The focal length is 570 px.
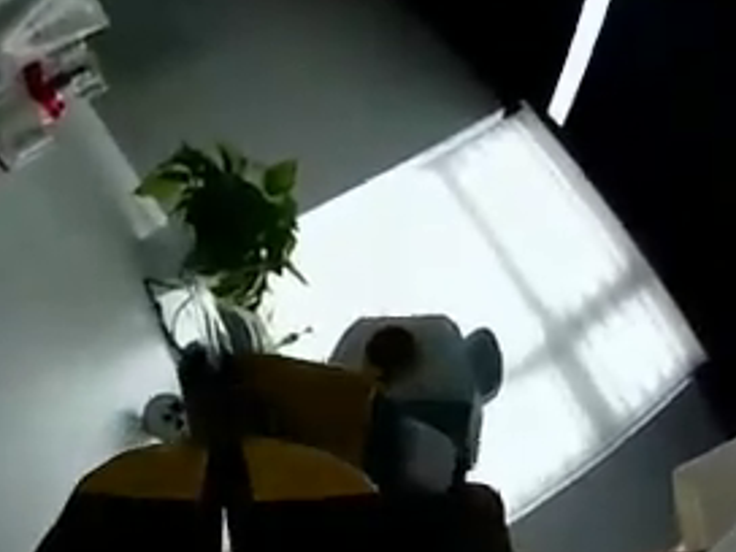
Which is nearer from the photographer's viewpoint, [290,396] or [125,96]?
[290,396]

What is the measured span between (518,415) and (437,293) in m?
0.676

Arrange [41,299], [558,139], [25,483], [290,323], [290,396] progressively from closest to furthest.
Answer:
[290,396], [25,483], [41,299], [290,323], [558,139]

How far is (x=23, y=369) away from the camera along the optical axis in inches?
14.93

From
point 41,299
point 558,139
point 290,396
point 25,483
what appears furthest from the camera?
point 558,139

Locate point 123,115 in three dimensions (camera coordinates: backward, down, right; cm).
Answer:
(-270.7, -83.3, -127.0)

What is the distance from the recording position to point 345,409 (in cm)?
15.6

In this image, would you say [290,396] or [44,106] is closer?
[290,396]

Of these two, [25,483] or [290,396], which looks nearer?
[290,396]

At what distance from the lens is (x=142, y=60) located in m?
2.804

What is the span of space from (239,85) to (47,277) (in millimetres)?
2542

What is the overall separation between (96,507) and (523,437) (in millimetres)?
2570

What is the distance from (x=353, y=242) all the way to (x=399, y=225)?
0.764 feet

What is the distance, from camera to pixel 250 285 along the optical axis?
118.4cm

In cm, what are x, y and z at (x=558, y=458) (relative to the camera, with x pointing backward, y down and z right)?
(-242.6, 84.0, 89.7)

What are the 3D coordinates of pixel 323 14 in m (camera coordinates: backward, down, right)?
(-3.032, -1.481, -0.212)

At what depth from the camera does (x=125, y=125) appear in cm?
269.3

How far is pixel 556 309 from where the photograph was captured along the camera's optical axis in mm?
2626

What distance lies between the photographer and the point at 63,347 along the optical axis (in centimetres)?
48.6

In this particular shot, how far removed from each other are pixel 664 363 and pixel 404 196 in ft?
5.266

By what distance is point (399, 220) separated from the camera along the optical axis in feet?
8.873

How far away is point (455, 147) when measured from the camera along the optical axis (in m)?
2.847

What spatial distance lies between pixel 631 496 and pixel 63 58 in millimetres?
2866
